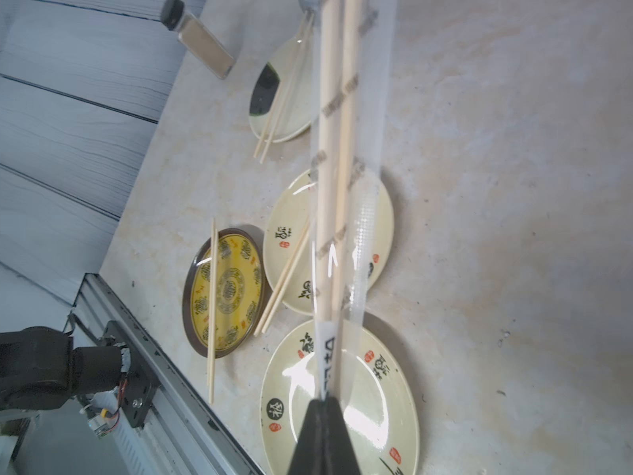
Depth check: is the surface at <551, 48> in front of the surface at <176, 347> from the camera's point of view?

yep

